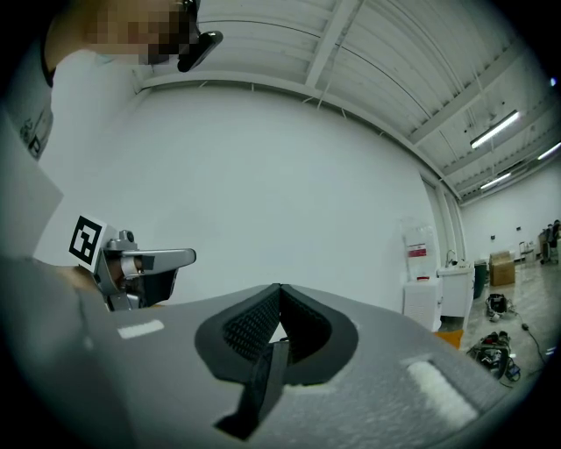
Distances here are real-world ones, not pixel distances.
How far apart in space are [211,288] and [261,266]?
269 millimetres

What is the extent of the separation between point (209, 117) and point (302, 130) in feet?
2.580

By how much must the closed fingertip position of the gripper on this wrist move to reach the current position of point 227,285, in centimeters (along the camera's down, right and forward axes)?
(25.4, -24.6, 47.0)

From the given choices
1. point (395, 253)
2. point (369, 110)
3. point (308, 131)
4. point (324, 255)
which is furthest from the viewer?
point (369, 110)

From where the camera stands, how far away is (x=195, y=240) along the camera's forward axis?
0.599 m

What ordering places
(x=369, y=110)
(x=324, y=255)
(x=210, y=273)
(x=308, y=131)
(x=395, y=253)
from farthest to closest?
1. (x=369, y=110)
2. (x=308, y=131)
3. (x=395, y=253)
4. (x=324, y=255)
5. (x=210, y=273)

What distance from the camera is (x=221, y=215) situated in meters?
0.664

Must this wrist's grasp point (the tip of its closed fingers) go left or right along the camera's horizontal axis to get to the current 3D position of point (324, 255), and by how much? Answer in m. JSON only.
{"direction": "right", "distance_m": 0.263}

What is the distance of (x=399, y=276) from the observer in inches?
31.98

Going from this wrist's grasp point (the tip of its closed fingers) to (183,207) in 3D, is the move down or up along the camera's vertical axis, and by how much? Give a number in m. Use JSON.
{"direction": "up", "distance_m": 0.131}

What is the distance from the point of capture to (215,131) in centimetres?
81.2

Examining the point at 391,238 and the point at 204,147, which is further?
the point at 391,238

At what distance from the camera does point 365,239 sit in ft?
2.705

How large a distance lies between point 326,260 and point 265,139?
0.912 meters

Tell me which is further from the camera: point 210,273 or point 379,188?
point 379,188

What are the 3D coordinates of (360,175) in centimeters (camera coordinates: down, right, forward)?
(-38.9, 68.3, 99.1)

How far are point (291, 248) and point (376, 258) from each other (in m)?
0.645

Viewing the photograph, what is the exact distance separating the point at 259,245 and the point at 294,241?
0.186 meters

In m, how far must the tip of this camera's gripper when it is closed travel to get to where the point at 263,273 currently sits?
0.567

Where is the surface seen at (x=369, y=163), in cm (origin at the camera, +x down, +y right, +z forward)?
(-56.2, 86.3, 108.0)

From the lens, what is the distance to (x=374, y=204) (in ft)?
3.080

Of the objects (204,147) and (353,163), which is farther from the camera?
(353,163)

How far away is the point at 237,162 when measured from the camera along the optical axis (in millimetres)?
773

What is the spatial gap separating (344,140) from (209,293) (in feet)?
5.132

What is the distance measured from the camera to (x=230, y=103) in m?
0.934

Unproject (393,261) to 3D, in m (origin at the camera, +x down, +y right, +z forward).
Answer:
(0.316, 0.889, 0.834)

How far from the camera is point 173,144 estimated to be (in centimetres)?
71.3
